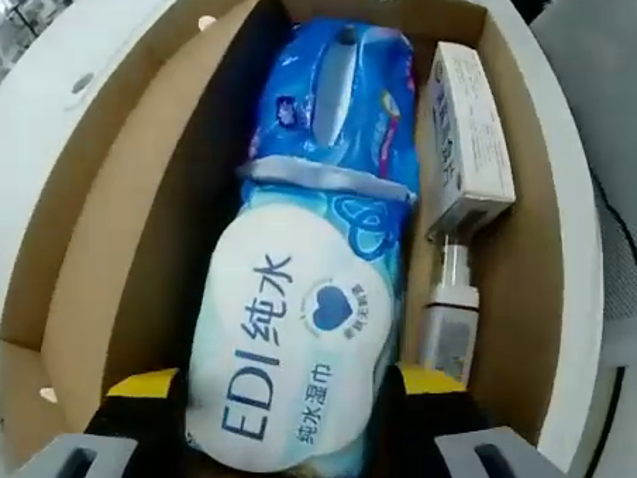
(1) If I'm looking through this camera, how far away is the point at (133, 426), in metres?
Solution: About 0.060 m.
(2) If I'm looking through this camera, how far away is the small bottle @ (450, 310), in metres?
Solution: About 0.137 m.
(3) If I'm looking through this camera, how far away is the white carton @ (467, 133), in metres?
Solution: About 0.131 m.
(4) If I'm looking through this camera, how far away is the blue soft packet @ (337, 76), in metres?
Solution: About 0.148 m.
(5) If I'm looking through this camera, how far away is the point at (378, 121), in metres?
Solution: About 0.143 m.
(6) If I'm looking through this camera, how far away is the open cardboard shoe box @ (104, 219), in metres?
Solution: About 0.130 m.
